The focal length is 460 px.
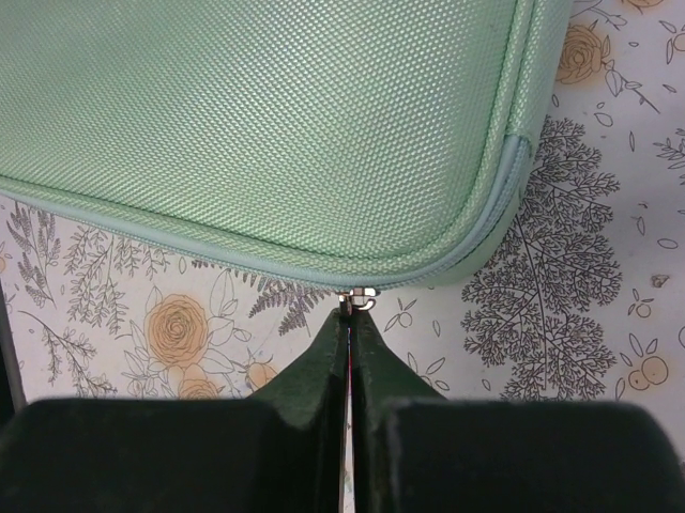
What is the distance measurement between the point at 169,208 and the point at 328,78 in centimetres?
6.5

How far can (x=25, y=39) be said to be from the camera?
0.171 meters

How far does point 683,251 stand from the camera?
7.33 inches

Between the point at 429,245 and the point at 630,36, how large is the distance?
15.7 cm

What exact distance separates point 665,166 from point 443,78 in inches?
5.06

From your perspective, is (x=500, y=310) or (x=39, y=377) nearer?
(x=500, y=310)

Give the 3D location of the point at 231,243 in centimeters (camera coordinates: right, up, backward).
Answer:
(-3.4, 0.4, -14.1)

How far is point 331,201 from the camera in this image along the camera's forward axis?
0.129m

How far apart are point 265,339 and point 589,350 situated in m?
0.151

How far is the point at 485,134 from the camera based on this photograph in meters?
0.124

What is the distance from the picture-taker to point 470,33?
12.3 cm

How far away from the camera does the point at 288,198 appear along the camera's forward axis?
0.133m

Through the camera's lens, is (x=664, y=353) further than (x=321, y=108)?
Yes

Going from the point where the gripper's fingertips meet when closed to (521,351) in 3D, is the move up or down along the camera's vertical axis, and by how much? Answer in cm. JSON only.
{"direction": "down", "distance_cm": 2.2}

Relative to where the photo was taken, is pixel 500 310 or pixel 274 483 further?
pixel 500 310

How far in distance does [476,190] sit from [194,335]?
0.595ft

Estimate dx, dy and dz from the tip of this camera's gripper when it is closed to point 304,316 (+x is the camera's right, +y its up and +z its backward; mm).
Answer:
(-21, -10, -83)

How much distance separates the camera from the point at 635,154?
0.639ft

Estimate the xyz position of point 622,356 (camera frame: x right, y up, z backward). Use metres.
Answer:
(0.117, -0.042, -0.189)

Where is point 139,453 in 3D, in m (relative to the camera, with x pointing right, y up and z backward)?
(-0.014, -0.014, -0.032)

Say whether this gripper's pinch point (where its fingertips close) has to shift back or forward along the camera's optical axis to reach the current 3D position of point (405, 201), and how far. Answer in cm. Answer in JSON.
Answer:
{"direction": "back", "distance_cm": 2.5}

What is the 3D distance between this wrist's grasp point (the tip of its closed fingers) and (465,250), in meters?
0.044

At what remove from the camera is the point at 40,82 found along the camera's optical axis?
0.167m

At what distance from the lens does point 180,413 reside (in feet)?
0.110

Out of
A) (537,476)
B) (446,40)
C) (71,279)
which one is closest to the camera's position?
(537,476)

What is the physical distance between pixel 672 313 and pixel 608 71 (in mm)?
108

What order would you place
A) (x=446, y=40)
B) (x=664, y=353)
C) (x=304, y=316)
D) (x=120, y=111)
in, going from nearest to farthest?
(x=446, y=40)
(x=120, y=111)
(x=664, y=353)
(x=304, y=316)
